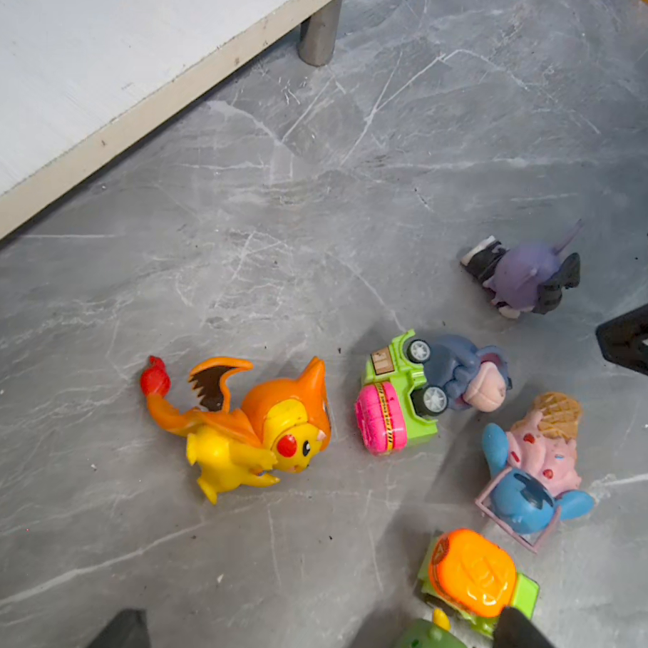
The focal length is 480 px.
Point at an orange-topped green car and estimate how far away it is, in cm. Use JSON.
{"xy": [469, 574], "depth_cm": 17.9}
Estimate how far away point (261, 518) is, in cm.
20.9
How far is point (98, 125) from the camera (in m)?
0.194
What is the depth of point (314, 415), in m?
0.193
